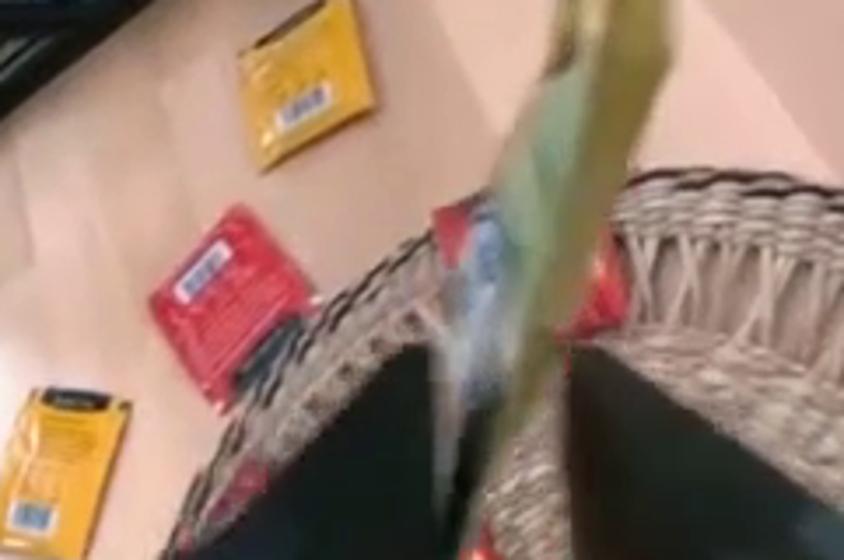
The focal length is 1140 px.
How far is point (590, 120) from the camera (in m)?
0.086
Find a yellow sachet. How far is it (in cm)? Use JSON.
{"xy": [40, 512], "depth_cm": 49.9}
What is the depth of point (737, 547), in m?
0.069
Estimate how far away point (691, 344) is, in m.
0.380
